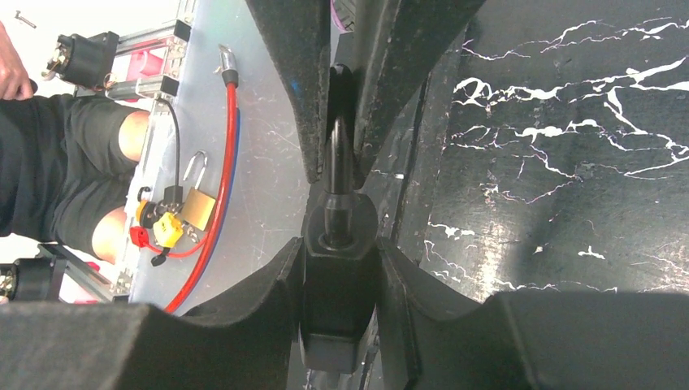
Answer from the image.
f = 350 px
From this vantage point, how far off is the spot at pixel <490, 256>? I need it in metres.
That's 0.30 m.
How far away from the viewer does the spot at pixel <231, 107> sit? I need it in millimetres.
Somewhere near 523 mm.
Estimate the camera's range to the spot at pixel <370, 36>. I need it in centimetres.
It's about 8 cm away.
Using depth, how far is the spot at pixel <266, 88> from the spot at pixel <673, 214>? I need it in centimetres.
46 cm
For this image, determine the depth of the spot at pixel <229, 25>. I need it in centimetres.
Around 59 cm.
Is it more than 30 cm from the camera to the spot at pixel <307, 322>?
No
